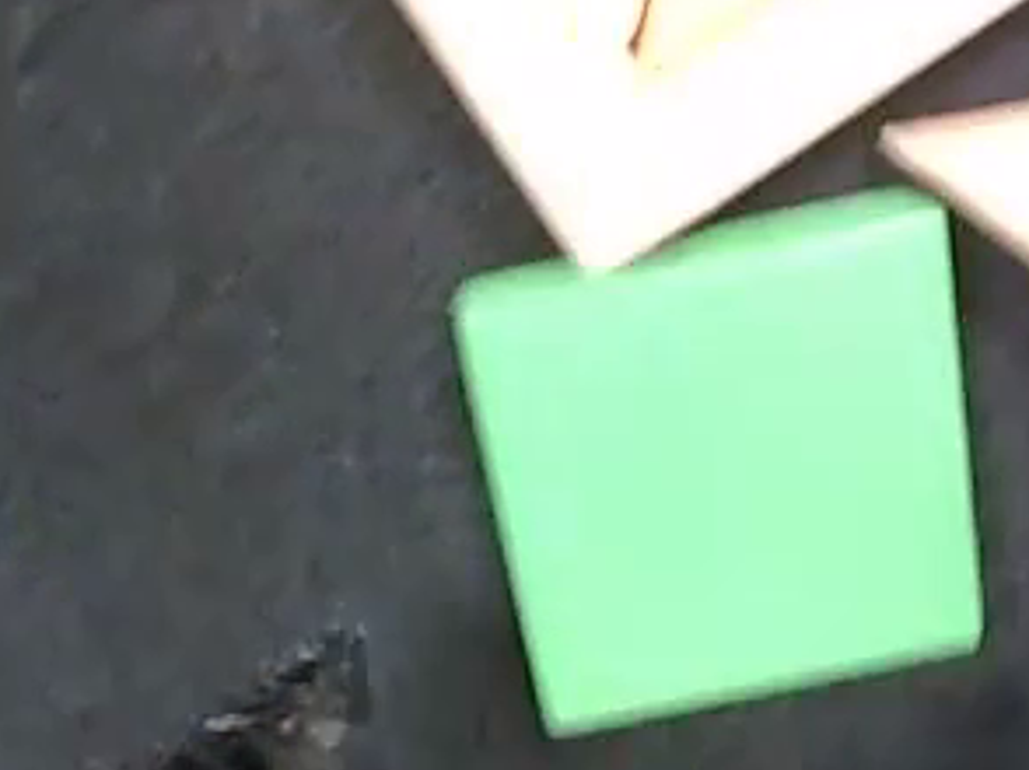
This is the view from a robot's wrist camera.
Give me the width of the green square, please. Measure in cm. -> about 3.8 cm
